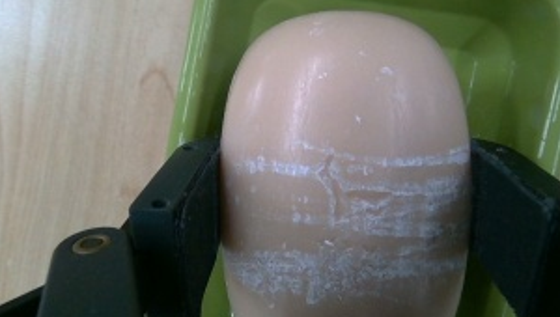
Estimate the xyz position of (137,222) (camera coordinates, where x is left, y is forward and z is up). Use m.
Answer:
(0.023, 0.068, -0.011)

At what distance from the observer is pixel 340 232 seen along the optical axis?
2.96 inches

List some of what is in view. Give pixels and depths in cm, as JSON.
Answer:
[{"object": "green rectangular plastic soap dish", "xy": [557, 28], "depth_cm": 8.5}]

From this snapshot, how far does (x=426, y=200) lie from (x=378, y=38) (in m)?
0.033

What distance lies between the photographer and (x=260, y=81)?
0.079 metres

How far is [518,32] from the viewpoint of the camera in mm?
94

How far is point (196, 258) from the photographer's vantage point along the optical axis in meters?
0.075

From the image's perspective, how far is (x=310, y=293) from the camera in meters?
0.078

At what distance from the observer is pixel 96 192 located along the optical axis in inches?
5.65

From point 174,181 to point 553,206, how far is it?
65 mm

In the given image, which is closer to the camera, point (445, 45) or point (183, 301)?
point (183, 301)

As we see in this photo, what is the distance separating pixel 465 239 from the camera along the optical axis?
0.272ft

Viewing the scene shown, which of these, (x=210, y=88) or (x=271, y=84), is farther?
(x=210, y=88)

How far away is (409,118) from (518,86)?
0.138 ft

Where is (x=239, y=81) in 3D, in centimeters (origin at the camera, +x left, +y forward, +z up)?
(0.8, 8.4, 1.6)

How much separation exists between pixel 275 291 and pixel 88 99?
0.336 feet

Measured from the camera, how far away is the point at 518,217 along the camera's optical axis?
0.070 meters

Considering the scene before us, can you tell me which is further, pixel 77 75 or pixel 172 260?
pixel 77 75
